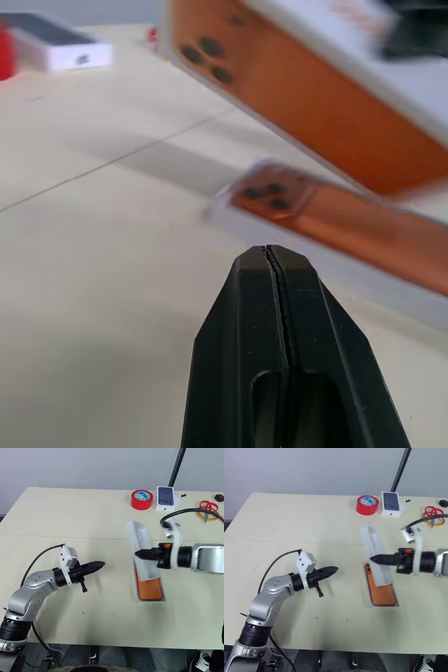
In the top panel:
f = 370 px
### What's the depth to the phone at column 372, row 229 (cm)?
23.8 cm

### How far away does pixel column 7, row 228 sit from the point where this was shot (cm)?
21.9 cm

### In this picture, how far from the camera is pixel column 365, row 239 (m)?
0.227 m

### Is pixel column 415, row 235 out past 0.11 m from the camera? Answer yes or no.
yes

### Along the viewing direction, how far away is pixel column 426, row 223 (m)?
0.254 m

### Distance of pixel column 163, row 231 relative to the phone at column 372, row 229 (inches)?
5.3 in

